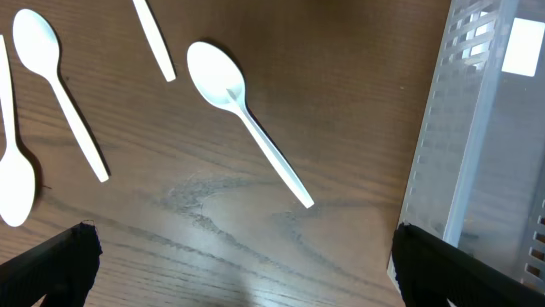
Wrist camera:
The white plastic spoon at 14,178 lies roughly 0.27 m from the fingertips.
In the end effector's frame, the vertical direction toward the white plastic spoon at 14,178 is down.
